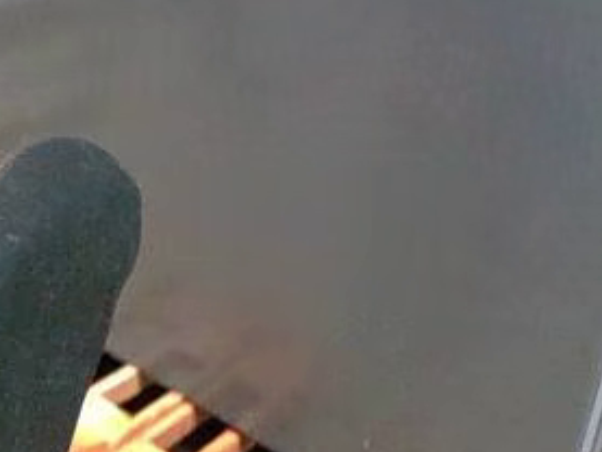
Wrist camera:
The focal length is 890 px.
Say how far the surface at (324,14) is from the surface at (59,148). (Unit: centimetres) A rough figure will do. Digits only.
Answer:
21
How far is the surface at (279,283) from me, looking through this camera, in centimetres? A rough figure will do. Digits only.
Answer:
35
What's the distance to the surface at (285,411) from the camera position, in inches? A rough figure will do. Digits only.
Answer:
15
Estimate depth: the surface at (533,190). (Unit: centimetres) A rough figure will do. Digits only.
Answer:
27
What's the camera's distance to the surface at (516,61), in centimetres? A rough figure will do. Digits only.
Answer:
25
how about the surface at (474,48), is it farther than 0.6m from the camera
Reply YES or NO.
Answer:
NO
